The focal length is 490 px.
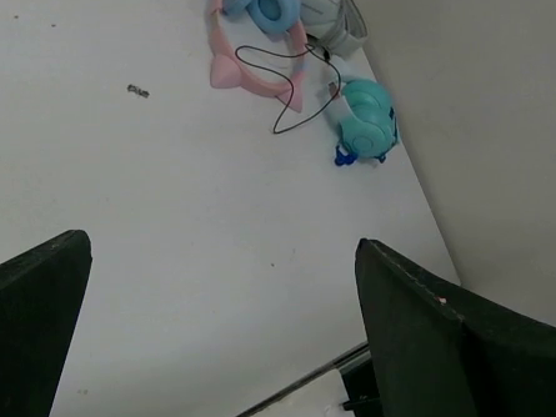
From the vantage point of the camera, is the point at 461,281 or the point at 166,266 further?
the point at 461,281

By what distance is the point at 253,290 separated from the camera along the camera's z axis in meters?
0.596

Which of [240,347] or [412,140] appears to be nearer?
[240,347]

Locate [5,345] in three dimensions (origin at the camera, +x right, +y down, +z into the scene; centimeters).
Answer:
(-5.5, 2.7, 9.5)

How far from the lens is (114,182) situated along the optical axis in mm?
514

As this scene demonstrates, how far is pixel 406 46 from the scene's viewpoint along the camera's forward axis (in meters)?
0.947

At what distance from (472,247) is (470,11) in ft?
1.363

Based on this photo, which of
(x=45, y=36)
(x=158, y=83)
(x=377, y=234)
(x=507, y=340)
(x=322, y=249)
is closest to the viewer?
(x=507, y=340)

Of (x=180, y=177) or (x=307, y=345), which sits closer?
(x=180, y=177)

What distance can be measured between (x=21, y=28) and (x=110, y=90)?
0.112 m

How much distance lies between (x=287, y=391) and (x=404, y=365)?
0.506m

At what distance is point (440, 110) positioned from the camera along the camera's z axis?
3.020 ft

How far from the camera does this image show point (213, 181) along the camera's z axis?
60.9 centimetres

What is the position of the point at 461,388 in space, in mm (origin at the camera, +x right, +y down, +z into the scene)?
(30, 30, 85)

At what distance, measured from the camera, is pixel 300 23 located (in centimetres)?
80.1

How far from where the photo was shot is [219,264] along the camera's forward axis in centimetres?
57.4

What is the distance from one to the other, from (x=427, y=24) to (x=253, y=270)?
60.1cm

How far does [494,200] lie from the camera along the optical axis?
0.877m

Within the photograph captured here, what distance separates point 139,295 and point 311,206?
1.013 ft

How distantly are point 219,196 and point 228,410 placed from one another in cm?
24.4

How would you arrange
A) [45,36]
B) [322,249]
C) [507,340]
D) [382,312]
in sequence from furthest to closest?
[322,249] → [45,36] → [382,312] → [507,340]

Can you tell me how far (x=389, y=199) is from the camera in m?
0.864

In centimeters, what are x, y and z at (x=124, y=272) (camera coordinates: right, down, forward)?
(-15.6, 6.5, 48.9)
